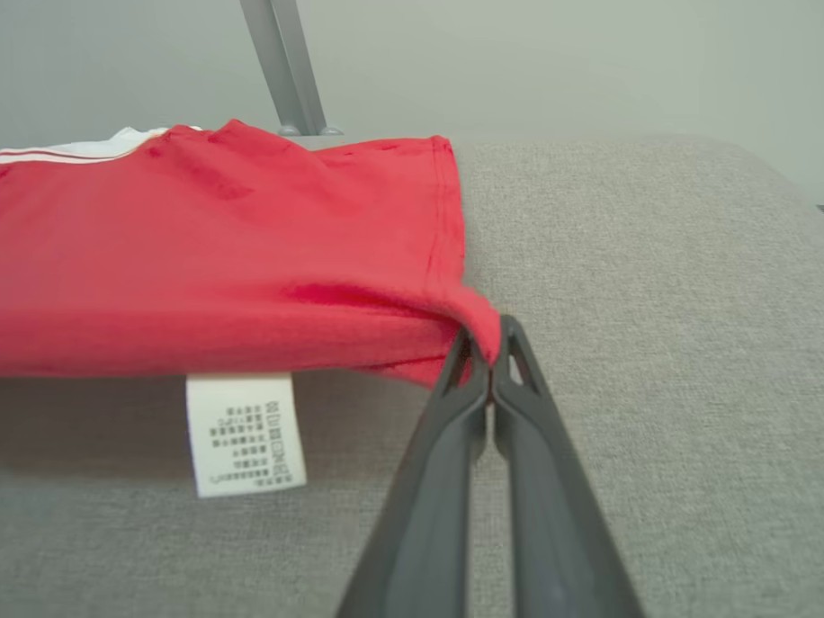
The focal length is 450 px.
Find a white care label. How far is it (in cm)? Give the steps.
Pixel: (246, 434)
Edge pixels: (190, 438), (298, 425)
Size in the image = sqrt((298 - 190)^2 + (438 - 425)^2) = 109 px
True size ≈ 2.4 cm
Distance = focal length * true size / size in the image = 450 * 2.4 / 109 = 9.9 cm
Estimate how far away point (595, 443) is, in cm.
19.9
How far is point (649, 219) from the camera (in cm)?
31.5
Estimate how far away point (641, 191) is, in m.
0.343
